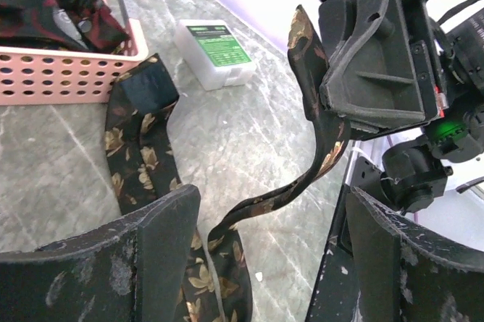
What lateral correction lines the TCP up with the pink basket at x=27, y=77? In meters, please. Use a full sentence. The left-right offset of the pink basket at x=27, y=77 with respect to the end effector is 0.231 m to the left.
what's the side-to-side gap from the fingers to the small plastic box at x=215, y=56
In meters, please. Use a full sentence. The horizontal offset in the image from the tool tip to the small plastic box at x=215, y=56 is 0.096 m to the left.
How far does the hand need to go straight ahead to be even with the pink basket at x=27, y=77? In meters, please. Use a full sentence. To be level with the pink basket at x=27, y=77, the gripper must still advance 0.153 m.
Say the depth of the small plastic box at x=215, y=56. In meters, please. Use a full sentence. Seen from the camera, the small plastic box at x=215, y=56 lies at a depth of 0.453 m.
